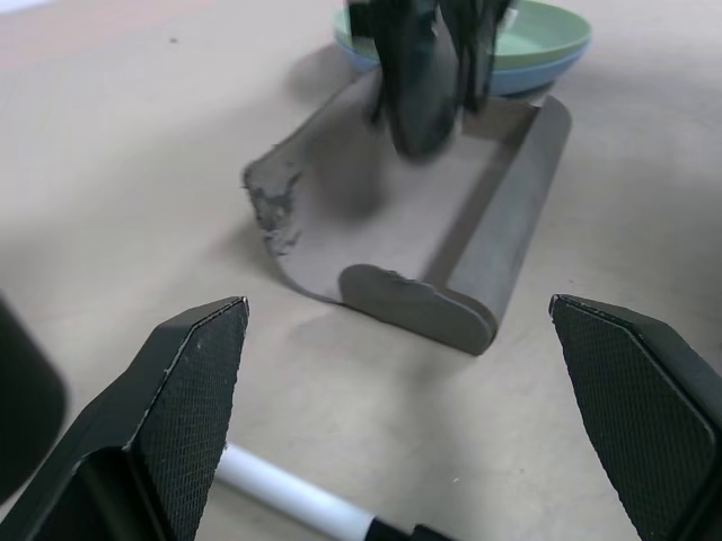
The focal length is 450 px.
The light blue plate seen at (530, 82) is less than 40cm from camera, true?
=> yes
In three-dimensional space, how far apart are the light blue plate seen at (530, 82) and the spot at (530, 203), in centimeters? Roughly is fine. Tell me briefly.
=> The distance from the light blue plate seen at (530, 82) to the spot at (530, 203) is 14cm.
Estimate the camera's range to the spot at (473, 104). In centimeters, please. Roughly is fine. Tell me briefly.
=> From the viewpoint of this photo, the spot at (473, 104) is 19cm away.
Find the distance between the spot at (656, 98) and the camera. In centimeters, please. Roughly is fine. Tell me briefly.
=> The estimated depth of the spot at (656, 98) from the camera is 28cm.
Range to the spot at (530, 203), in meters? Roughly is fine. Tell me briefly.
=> The spot at (530, 203) has a depth from the camera of 0.18m.
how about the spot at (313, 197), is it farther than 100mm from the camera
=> yes
